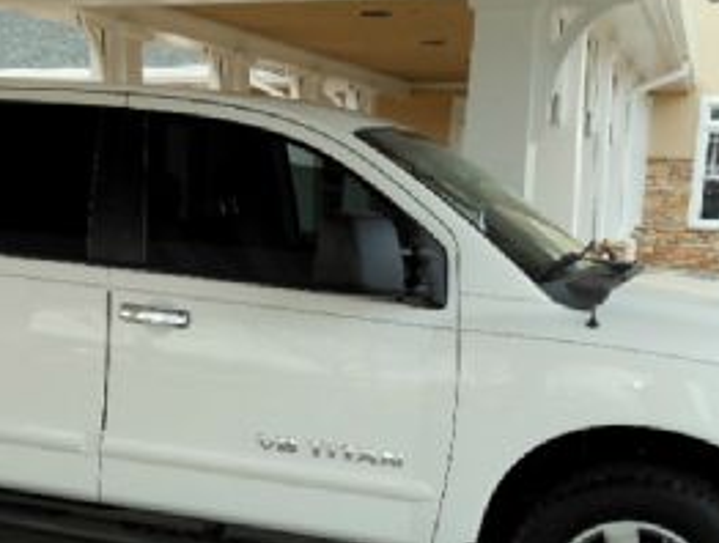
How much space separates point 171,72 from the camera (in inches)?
790

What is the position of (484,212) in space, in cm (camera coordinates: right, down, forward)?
(45, -21, 476)

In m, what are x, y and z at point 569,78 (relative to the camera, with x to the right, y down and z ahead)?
(1.84, -1.69, 11.66)

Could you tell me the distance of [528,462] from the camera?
4.47 metres

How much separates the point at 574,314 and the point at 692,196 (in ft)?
62.8

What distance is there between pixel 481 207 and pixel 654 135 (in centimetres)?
1931

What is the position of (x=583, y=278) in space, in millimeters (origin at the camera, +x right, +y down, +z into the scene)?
(779, 34, 4539)

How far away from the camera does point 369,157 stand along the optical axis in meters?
4.62

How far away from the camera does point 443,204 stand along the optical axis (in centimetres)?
455

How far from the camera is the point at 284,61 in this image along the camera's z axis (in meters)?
18.7

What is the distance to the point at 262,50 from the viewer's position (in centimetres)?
1734

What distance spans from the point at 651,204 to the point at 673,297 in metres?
19.0

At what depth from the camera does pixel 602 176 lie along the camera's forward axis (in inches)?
634

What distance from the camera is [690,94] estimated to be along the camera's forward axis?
23.3 metres

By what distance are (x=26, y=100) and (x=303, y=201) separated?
1237 mm

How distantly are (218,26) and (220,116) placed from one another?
1086cm

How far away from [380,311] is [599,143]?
1179cm

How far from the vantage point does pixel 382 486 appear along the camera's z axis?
4405mm
